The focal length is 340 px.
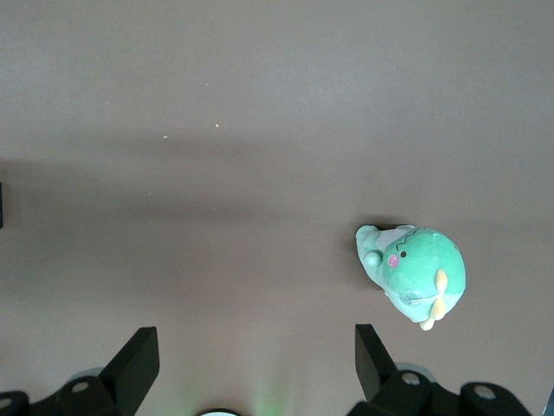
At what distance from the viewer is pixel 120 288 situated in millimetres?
597

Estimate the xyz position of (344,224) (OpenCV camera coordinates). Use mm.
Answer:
(110, 26, 571)

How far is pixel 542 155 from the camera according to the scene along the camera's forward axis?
1.778 feet

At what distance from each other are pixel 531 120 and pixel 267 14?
44.2 cm

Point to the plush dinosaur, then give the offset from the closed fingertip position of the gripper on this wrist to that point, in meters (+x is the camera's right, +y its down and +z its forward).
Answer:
[415,273], offset (0.180, 0.020, 0.250)

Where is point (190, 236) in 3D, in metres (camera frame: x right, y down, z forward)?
(-0.152, 0.046, 0.572)

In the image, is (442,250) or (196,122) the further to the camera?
(196,122)

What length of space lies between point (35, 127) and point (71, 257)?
22.1cm

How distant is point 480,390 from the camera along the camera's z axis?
0.319 ft

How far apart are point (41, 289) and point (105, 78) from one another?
39.1 centimetres

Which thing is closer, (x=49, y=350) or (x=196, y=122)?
(x=196, y=122)

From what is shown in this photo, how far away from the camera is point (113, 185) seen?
21.46 inches

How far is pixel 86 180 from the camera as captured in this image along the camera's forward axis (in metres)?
0.542

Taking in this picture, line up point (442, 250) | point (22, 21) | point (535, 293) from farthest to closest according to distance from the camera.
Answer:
point (535, 293) > point (22, 21) > point (442, 250)

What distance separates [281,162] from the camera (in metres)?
0.539

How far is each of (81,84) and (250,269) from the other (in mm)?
396

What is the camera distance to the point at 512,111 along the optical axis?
0.522 metres

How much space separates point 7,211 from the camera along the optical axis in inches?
21.81
